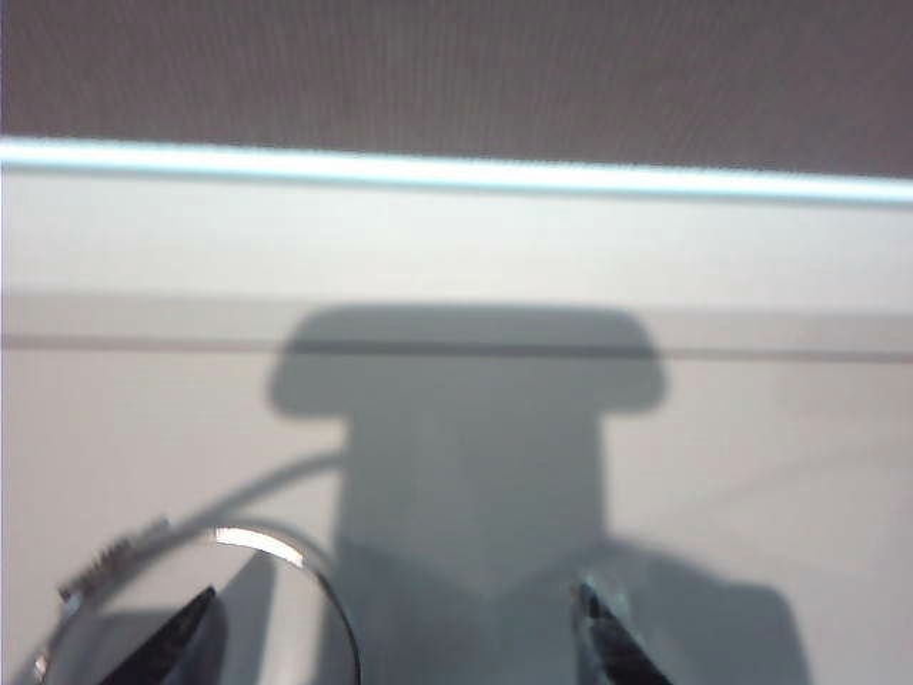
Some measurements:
gripper to the earring seen at column 263, row 538: go left or go right? Tell me briefly. -> Left!
What's the depth to the earring seen at column 263, row 538? Tell me briefly. -> Roughly 13.6 cm.
